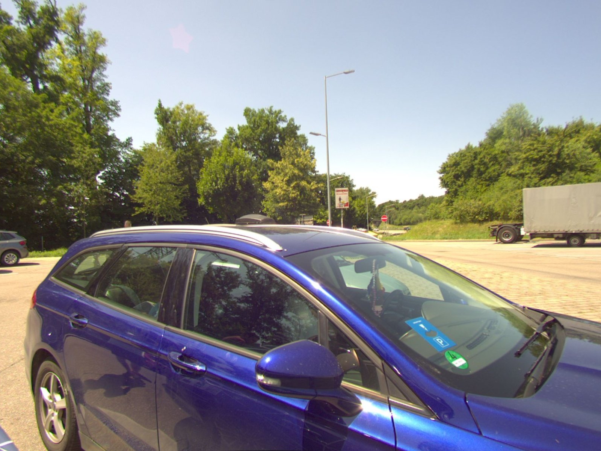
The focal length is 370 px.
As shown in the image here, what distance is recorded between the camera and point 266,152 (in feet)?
235

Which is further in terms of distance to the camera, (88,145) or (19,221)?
(88,145)

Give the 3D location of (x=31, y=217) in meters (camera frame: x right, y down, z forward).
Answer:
(-19.03, -0.54, 25.10)

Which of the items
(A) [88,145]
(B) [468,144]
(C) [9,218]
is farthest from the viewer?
(B) [468,144]

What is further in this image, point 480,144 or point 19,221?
point 480,144

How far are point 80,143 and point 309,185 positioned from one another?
20.0 meters

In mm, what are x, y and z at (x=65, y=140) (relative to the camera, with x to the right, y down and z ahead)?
(-19557, -6858, 29741)

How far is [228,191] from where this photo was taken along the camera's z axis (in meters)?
33.9

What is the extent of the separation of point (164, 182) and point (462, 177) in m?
35.4

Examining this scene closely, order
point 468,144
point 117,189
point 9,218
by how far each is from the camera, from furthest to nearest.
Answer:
point 468,144, point 117,189, point 9,218

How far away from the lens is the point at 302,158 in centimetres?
2459

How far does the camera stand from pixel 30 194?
23278mm

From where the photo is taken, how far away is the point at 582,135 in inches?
1654

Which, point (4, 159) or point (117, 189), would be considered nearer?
point (4, 159)

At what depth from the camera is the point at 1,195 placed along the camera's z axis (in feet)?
73.2

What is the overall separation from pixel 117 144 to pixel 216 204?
16206 mm

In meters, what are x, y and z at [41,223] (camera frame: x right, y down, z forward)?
(-20.84, -0.16, 28.64)

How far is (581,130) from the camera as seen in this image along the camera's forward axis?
4081 cm

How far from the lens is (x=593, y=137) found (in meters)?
40.7

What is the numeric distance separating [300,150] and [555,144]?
2784 cm

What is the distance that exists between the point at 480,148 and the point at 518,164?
5635mm

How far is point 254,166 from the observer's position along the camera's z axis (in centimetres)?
6956

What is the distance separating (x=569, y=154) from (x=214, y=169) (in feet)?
107
